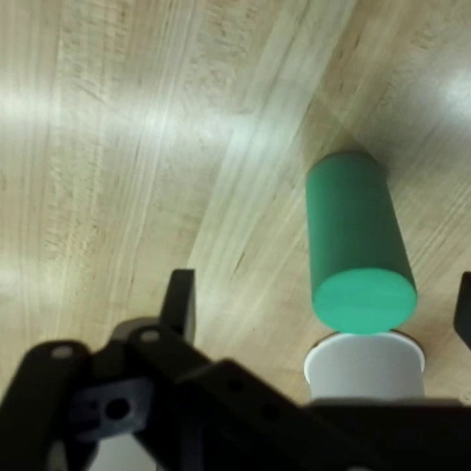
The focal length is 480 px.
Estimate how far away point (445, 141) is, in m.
0.22
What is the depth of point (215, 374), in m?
0.09
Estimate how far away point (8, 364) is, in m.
0.37
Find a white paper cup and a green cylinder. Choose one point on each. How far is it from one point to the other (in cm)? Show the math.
White paper cup: pixel (360, 367), depth ≈ 28.7 cm
Green cylinder: pixel (360, 269), depth ≈ 16.2 cm
Difference in the image plane ≈ 7.4 cm
Depth difference = 28.7 - 16.2 = 12.5 cm
Straight-line distance = √(difference in the image plane² + depth difference²) = √(7.4² + 12.5²) = 14.5 cm
